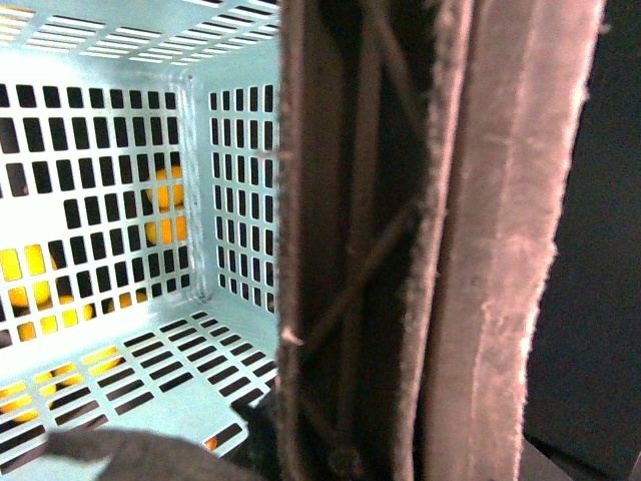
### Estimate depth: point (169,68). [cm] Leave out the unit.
30.2

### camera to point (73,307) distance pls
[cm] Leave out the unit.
30.3

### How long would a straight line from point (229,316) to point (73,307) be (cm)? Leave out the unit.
12.1

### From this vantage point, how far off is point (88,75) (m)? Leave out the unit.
0.270

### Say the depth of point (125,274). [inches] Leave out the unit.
13.0

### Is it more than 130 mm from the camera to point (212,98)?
Yes

